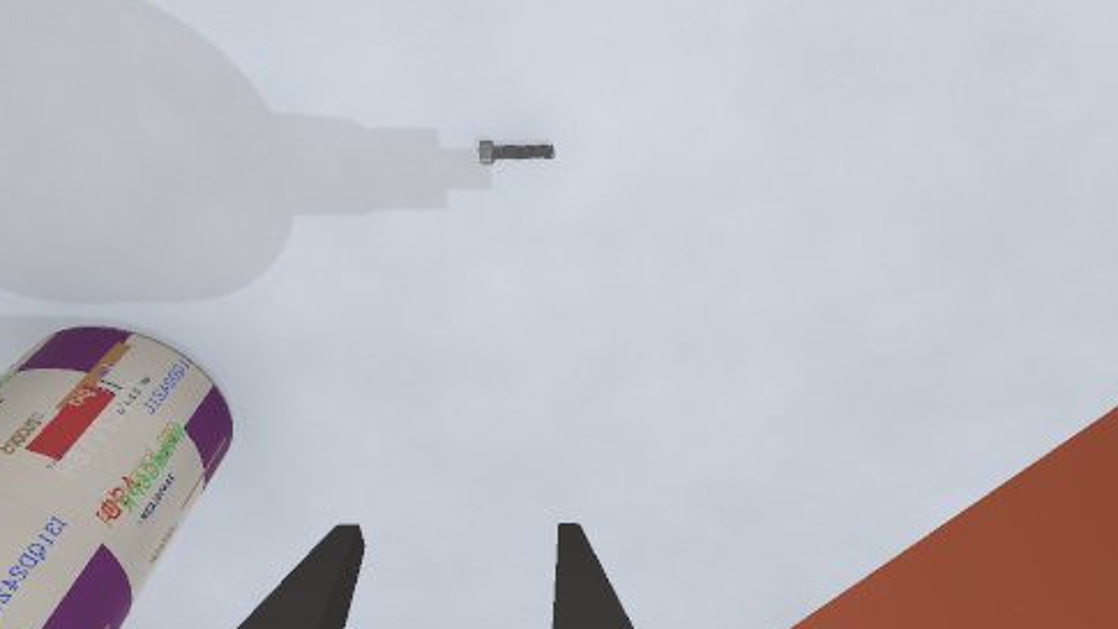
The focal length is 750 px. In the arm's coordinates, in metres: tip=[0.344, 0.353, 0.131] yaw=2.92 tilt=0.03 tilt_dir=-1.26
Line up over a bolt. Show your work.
Bolt: pixel (512, 150)
Where the gripper would land: (531, 196)
Error right in the image ≈ -0.003 m
Error up in the image ≈ 0.015 m
Image right, in the arm's axes = (cos(yaw), sin(yaw)) = (cos(2.92), sin(2.92)) = (-0.976, 0.220)
Image up, in the arm's axes = (-sin(yaw), cos(yaw)) = (-0.220, -0.976)
Move = error right * image right + error up * image up = -0.003 * (-0.976, 0.220) + 0.015 * (-0.220, -0.976) = (0.000, -0.015) m
Goal = tip + move = (0.344, 0.353) + (0.000, -0.015) = (0.344, 0.338) m
Length of the move = sqrt(0.000^2 + (-0.015)^2) = 0.015 m
Lined up before the move (within 0.02 m)? 0.015 < 0.02, so yes
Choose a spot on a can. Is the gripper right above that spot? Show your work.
Can: pixel (31, 531)
Where the gripper would land: (531, 196)
Error right in the image ≈ -0.113 m
Error up in the image ≈ -0.051 m
Image right, in the arm's axes = (cos(yaw), sin(yaw)) = (cos(2.92), sin(2.92)) = (-0.976, 0.220)
Image up, in the arm's axes = (-sin(yaw), cos(yaw)) = (-0.220, -0.976)
Move = error right * image right + error up * image up = -0.113 * (-0.976, 0.220) + (-0.051) * (-0.220, -0.976) = (0.122, 0.025) m
Goal = tip + move = (0.344, 0.353) + (0.122, 0.025) = (0.466, 0.378) m
Length of the move = sqrt(0.122^2 + 0.025^2) = 0.125 m
Lined up (within 0.02 m)? 0.125 >= 0.02, so no
